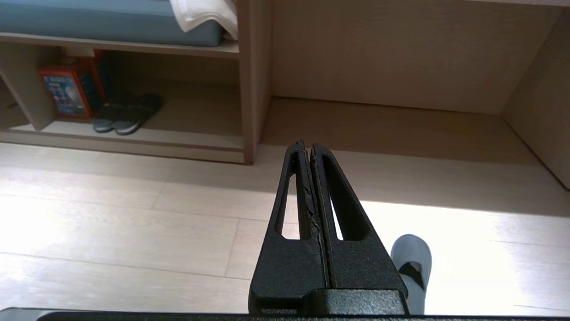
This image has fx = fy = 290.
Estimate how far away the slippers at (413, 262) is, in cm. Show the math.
Real span ≈ 17.2 cm
Opposite edges: (404, 235), (425, 296)
Span in pixels = √((425 - 404)² + (296 - 235)²) = 65 px
Depth = focal length · real span / span in pixels = 290 · 17.2 / 65 = 76.7 cm
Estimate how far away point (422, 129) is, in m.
1.314
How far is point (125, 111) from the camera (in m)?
1.142
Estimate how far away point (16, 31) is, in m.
0.855
